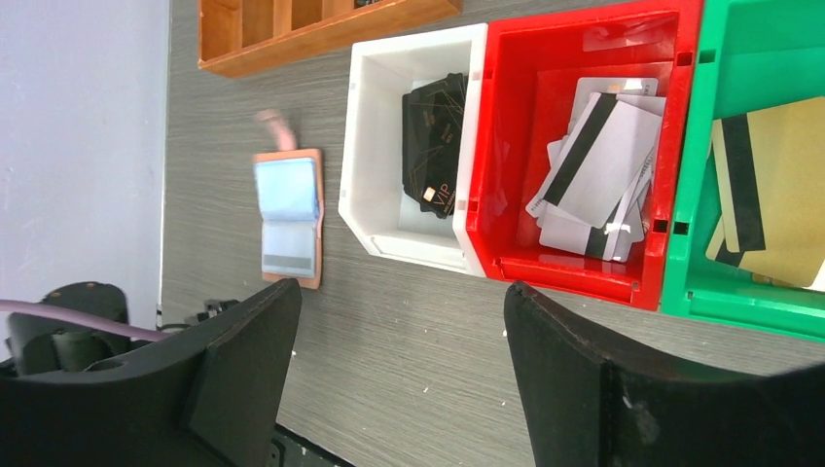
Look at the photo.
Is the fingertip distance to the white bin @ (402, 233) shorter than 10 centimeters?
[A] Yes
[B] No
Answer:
B
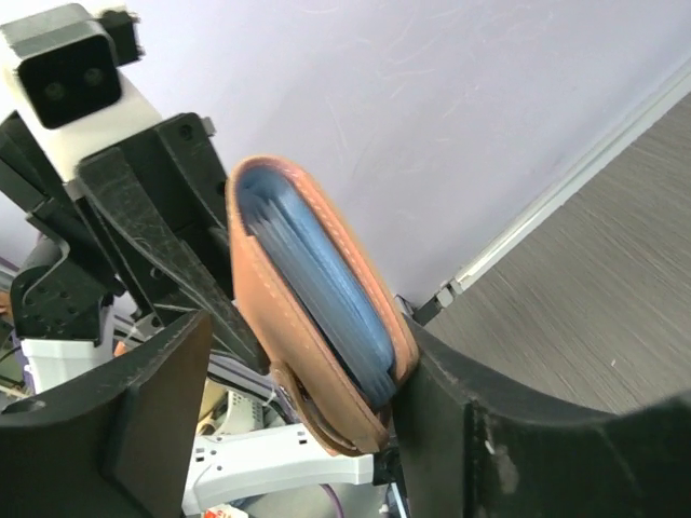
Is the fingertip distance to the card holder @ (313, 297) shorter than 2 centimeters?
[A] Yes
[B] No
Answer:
B
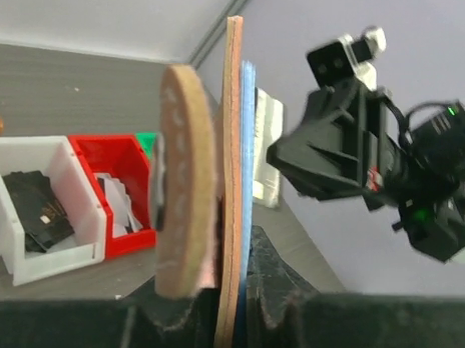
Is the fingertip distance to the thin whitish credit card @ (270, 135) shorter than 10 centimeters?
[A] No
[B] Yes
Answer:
A
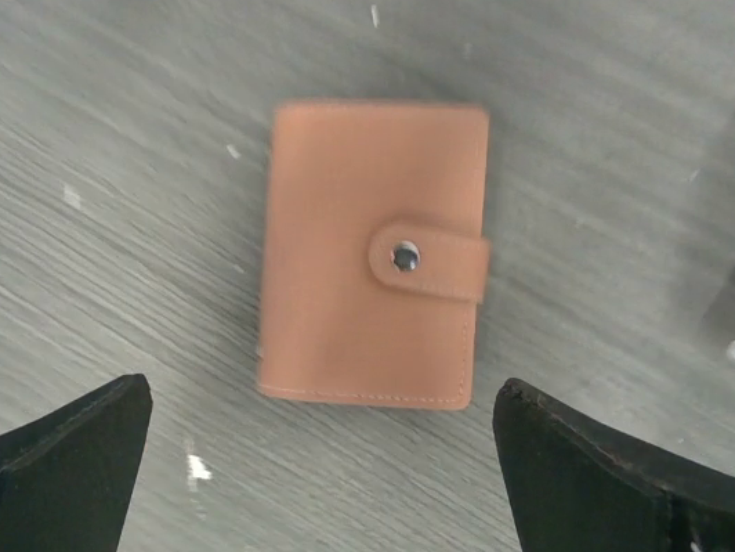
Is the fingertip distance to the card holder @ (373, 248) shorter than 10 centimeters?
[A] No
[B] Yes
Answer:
B
